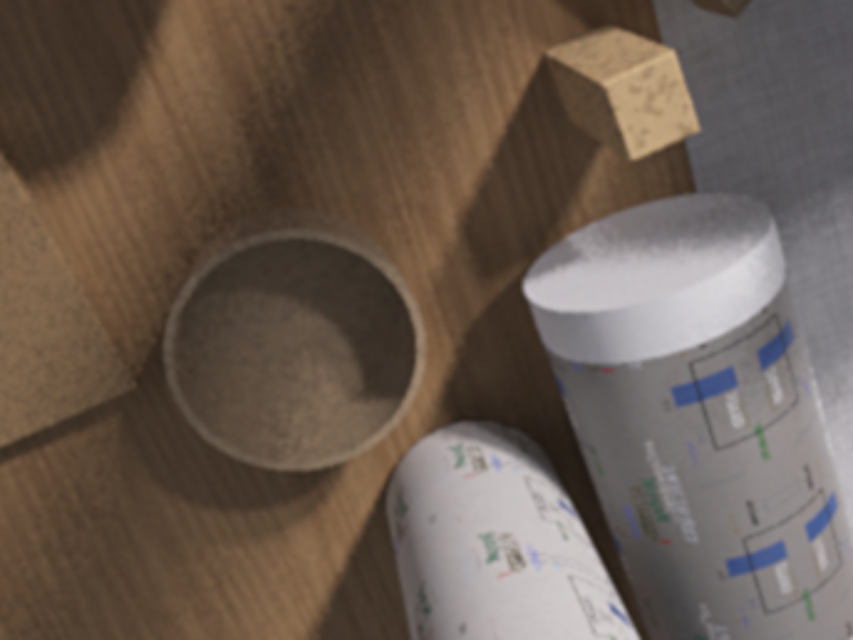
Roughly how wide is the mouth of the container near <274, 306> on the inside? 6.3 centimeters.
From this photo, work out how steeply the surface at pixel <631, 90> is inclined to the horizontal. 1 deg.
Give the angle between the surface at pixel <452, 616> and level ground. 90 deg.
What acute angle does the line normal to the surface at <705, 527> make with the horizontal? 67 deg.
